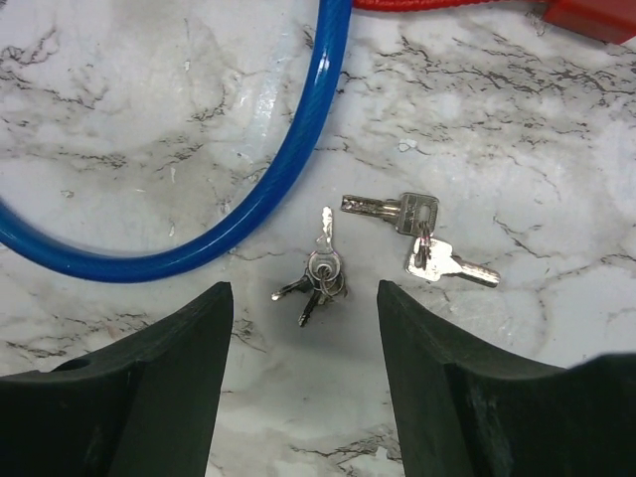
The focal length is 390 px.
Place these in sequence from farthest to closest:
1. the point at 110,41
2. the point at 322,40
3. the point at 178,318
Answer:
the point at 110,41
the point at 322,40
the point at 178,318

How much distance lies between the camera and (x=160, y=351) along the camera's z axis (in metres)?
0.08

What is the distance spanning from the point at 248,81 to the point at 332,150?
1.79 inches

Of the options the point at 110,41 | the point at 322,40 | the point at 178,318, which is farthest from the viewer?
the point at 110,41

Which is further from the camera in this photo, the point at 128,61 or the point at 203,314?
the point at 128,61

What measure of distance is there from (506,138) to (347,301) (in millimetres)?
97

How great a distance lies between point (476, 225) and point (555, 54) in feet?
0.24

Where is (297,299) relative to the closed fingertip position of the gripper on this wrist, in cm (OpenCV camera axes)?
(-0.4, 0.7, 3.0)

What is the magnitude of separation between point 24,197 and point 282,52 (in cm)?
13.6

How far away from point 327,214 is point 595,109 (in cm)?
11.8

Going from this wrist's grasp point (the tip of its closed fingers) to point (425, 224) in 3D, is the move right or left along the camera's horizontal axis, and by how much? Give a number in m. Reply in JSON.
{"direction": "right", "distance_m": 0.052}

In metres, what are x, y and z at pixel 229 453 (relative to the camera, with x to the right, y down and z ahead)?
(-0.046, 0.108, 0.196)

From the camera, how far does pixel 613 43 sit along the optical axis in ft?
0.48

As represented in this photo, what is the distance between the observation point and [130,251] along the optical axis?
18.0 cm

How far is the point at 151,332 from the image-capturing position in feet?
0.32

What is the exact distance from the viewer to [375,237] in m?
0.17

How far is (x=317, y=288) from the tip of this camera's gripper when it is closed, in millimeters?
29

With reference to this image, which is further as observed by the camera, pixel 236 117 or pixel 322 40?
pixel 236 117

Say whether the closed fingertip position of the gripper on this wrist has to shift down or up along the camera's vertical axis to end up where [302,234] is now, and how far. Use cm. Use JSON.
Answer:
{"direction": "up", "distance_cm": 2.3}

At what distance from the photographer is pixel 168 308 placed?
184 mm

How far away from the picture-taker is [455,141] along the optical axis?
163 millimetres

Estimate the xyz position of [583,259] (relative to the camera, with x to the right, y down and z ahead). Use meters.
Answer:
(0.114, 0.008, 0.168)

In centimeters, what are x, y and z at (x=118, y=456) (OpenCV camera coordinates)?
(-3.4, 3.6, 6.4)

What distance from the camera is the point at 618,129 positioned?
15.8cm

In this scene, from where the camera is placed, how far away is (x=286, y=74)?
16.2cm

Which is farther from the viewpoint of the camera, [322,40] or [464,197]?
[464,197]

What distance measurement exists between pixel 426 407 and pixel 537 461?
0.107ft
